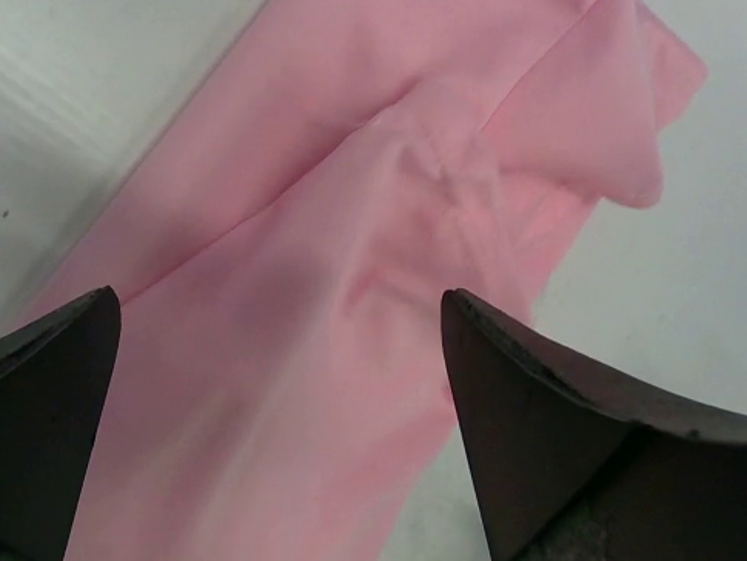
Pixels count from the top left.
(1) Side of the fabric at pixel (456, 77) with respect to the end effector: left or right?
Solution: Right
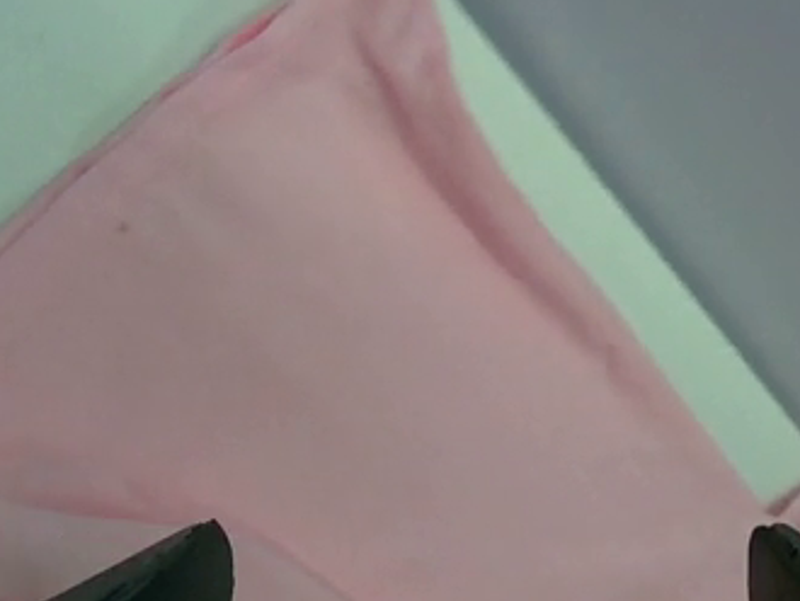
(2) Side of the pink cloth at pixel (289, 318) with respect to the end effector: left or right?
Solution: Left
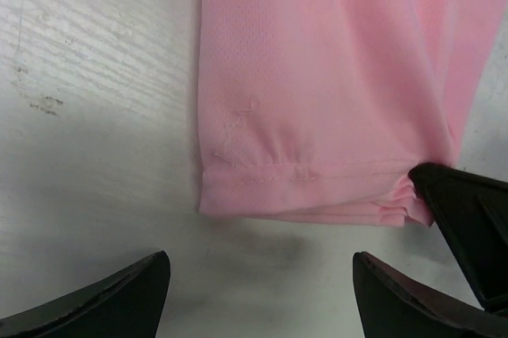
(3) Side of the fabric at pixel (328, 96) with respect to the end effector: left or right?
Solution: Right
